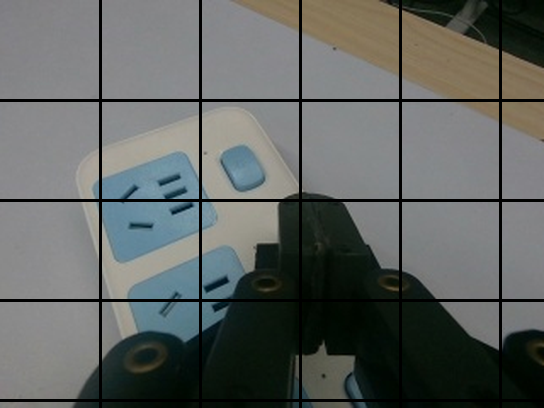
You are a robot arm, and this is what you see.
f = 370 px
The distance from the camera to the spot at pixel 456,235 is 15.6 centimetres.
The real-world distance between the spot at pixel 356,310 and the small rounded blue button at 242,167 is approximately 7.1 centimetres.
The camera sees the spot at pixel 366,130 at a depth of 18.5 centimetres.
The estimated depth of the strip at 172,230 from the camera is 11.9 centimetres.
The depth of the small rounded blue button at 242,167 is 13.1 centimetres.
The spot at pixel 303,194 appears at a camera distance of 10.3 centimetres.
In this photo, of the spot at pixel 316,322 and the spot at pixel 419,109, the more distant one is the spot at pixel 419,109.
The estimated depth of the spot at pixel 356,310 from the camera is 7.5 centimetres.
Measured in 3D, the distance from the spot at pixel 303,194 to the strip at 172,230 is 4.5 centimetres.
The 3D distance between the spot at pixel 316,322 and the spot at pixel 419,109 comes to 15.2 centimetres.
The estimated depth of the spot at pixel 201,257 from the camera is 11.4 centimetres.
